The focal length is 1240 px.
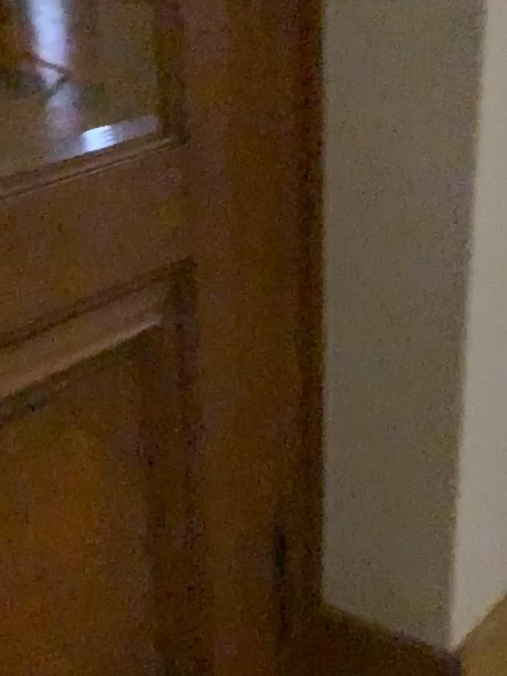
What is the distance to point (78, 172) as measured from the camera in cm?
139

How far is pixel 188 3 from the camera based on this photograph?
1.50 m

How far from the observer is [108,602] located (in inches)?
63.6

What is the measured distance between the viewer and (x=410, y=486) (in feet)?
6.16

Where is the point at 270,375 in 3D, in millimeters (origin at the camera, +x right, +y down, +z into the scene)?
(26, 57, 1835)

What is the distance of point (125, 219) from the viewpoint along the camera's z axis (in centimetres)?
147

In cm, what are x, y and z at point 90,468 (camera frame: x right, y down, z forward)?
(-20, 16, 153)

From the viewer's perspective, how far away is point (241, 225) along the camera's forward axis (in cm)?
166

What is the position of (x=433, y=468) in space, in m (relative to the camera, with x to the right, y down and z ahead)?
(0.27, 0.19, 1.82)

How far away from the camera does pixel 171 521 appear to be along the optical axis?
5.58 ft

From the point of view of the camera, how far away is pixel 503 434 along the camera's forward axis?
195 centimetres

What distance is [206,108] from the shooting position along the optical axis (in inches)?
60.3
